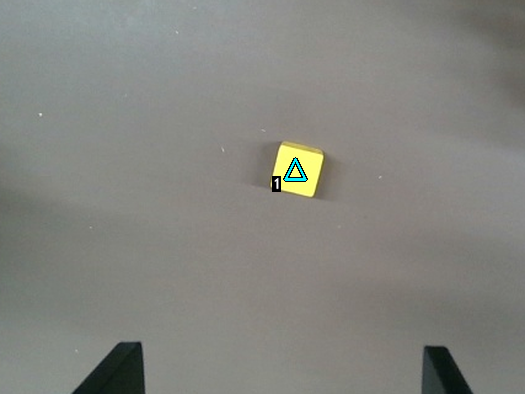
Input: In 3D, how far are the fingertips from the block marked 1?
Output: 14.8 inches.
